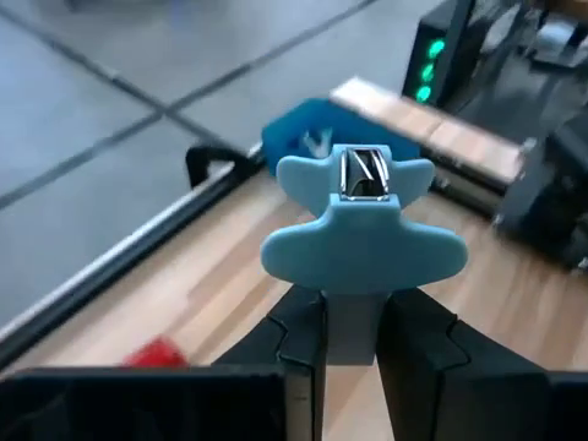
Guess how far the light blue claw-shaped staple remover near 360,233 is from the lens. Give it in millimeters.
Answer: Somewhere near 67 mm.
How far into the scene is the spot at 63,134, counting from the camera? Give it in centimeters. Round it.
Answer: That's 199 cm.
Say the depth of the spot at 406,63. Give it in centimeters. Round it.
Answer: I'd estimate 246 cm.
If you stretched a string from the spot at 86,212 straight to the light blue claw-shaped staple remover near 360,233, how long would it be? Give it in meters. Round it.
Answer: Around 1.82 m.
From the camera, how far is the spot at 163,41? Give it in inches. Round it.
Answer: Roughly 103 in from the viewpoint.
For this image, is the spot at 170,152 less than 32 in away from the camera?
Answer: No
